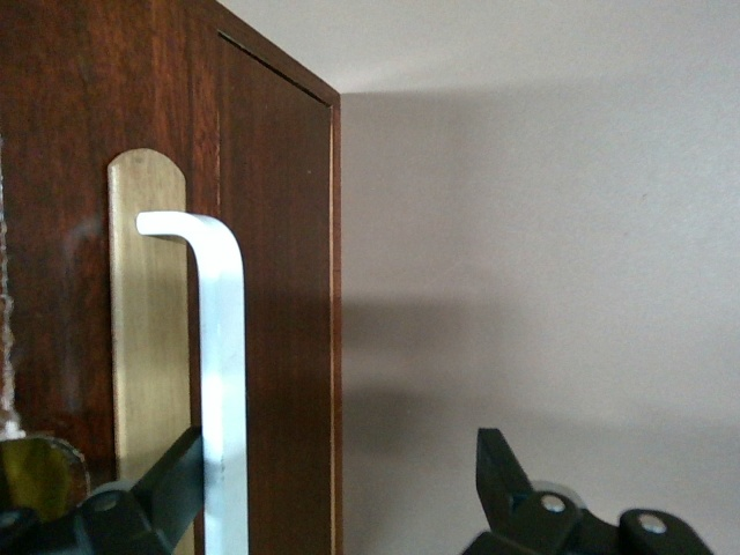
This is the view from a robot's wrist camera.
how much to nudge the hand left or right for the handle seen at (x=223, y=383)
Round it.
4 centimetres to the left
How much should the hand move in the plane perpendicular to the gripper's axis to point right at the brass plate seen at (x=143, y=324)? Round it.
7 centimetres to the left, then 5 centimetres up
Vertically, in the tool's frame, how far is it from the tool tip's line to the handle seen at (x=223, y=383)? Round it.
3 centimetres up
